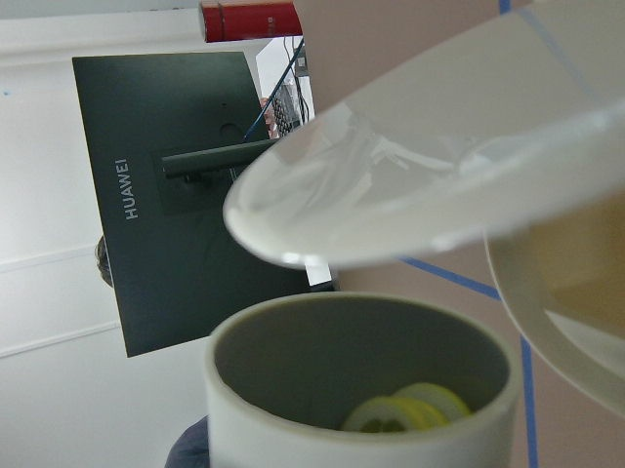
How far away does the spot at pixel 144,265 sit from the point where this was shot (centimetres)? 72.7
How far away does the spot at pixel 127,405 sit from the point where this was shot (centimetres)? 249.2
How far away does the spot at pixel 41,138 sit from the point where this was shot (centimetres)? 223.2
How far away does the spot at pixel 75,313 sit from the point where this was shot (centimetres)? 236.2
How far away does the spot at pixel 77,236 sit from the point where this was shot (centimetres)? 233.2
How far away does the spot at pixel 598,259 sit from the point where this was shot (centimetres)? 18.6
